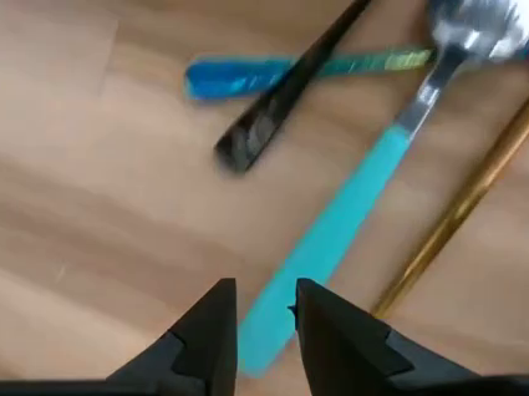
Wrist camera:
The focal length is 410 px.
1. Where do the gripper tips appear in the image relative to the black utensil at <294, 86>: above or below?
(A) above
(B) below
B
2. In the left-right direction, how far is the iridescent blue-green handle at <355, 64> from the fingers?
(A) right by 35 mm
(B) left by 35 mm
A
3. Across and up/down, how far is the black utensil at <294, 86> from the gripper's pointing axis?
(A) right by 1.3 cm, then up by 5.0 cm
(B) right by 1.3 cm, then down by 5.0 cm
A
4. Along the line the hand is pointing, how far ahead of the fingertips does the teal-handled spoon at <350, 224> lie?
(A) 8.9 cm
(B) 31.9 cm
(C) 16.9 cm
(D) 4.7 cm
D
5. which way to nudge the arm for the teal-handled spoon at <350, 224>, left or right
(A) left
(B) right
B
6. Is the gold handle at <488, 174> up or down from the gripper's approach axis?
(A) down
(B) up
B
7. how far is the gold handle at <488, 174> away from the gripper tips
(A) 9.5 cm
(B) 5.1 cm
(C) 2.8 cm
A
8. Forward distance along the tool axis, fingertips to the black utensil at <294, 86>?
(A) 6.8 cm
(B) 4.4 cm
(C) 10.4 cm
A
